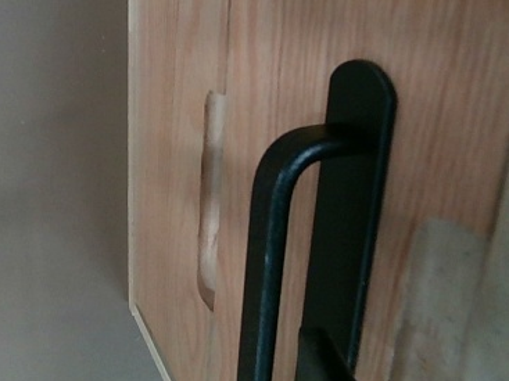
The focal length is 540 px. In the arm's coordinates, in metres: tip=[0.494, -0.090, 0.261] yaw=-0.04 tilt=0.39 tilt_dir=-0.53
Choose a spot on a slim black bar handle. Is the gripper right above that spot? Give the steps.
Slim black bar handle: pixel (262, 299)
Spot straight below the gripper: (34, 102)
Offset right in the picture ≈ 0.040 m
Offset up in the picture ≈ -0.002 m
Picture right, in the arm's axes = (cos(yaw), sin(yaw)) = (cos(-0.04), sin(-0.04)) = (0.999, -0.040)
Picture up, in the arm's axes = (-sin(yaw), cos(yaw)) = (0.040, 0.999)
Move = offset right × picture right + offset up × picture up = 0.040 × (0.999, -0.040) + (-0.002) × (0.040, 0.999) = (0.040, -0.004) m
Target = tip + move = (0.494, -0.090) + (0.040, -0.004) = (0.534, -0.094) m
Length of the move = √(0.040² + (-0.004)²) = 0.040 m
Lined up (within 0.02 m)? 0.040 ≥ 0.02, so no
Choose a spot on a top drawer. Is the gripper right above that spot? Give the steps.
Top drawer: pixel (420, 50)
Spot straight below the gripper: (34, 102)
Offset right in the picture ≈ 0.075 m
Offset up in the picture ≈ 0.078 m
Picture right, in the arm's axes = (cos(yaw), sin(yaw)) = (cos(-0.04), sin(-0.04)) = (0.999, -0.040)
Picture up, in the arm's axes = (-sin(yaw), cos(yaw)) = (0.040, 0.999)
Move = offset right × picture right + offset up × picture up = 0.075 × (0.999, -0.040) + 0.078 × (0.040, 0.999) = (0.078, 0.075) m
Target = tip + move = (0.494, -0.090) + (0.078, 0.075) = (0.572, -0.015) m
Length of the move = √(0.078² + 0.075²) = 0.108 m
Lined up (within 0.02 m)? 0.108 ≥ 0.02, so no
